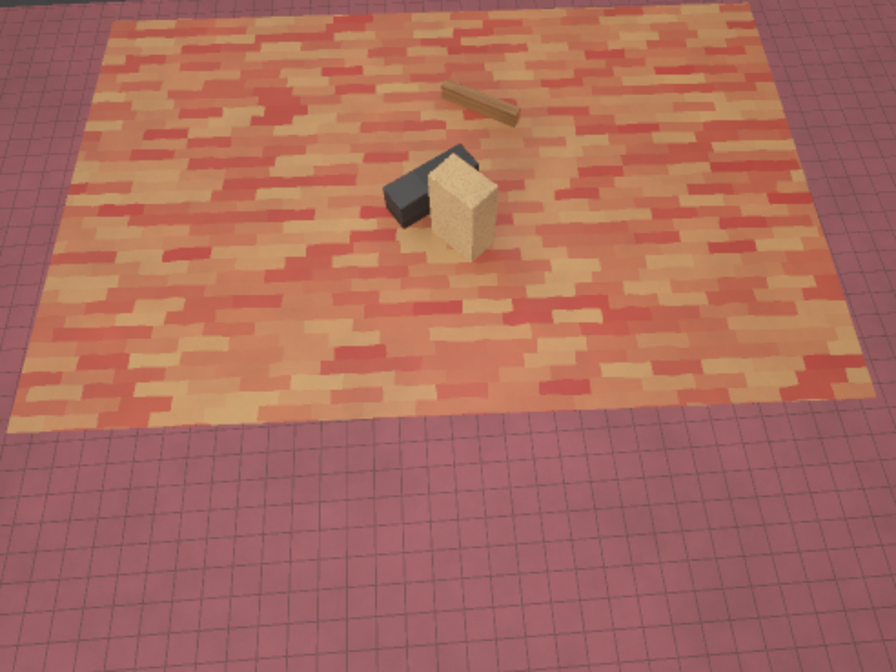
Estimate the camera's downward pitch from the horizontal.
66 deg
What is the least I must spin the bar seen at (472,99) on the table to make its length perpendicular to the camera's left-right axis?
59 deg
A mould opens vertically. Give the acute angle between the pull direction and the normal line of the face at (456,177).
0 deg
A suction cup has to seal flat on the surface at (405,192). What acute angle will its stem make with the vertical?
1 deg
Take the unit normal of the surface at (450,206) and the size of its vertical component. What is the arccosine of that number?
89 deg
